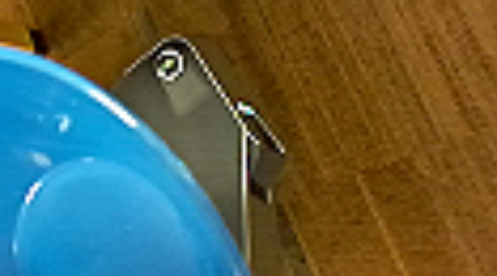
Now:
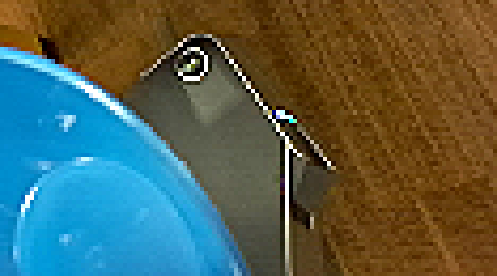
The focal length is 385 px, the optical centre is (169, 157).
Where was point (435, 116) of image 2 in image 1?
[373, 105]
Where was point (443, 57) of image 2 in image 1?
[381, 55]
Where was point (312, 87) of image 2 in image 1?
[273, 78]
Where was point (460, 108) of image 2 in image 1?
[393, 99]
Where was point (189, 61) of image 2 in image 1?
[165, 61]
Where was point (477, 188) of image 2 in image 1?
[404, 166]
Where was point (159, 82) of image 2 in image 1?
[140, 78]
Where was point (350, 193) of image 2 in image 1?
[304, 170]
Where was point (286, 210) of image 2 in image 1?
[244, 185]
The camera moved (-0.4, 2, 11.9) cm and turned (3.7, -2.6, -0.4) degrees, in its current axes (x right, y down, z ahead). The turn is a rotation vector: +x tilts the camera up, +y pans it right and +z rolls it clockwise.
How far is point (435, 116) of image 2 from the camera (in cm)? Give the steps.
In image 1: (373, 105)
Lens distortion: small
Corrected for the turn = (373, 105) rotated by (-3.7, 2.6, 0.4) degrees = (395, 131)
Disparity in x = 395 − 435 = -40 px
Pixels from centre = 395 − 169 = 226 px
Depth = (focal length × move right − pixels from centre × move ahead) / disparity = (385 × (-0.4) − 226 × 11.9) / (-40) = (-154 − 2689.4) / (-40) = -2843.4 / (-40) = 71.1 cm
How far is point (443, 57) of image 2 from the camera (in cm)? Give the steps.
In image 1: (381, 55)
Lens distortion: small
Corrected for the turn = (381, 55) rotated by (-3.7, 2.6, 0.4) degrees = (402, 80)
Disparity in x = 402 − 443 = -41 px
Pixels from centre = 402 − 169 = 233 px
Depth = (focal length × move right − pixels from centre × move ahead) / disparity = (385 × (-0.4) − 233 × 11.9) / (-41) = (-154 − 2772.7) / (-41) = -2926.7 / (-41) = 71.4 cm
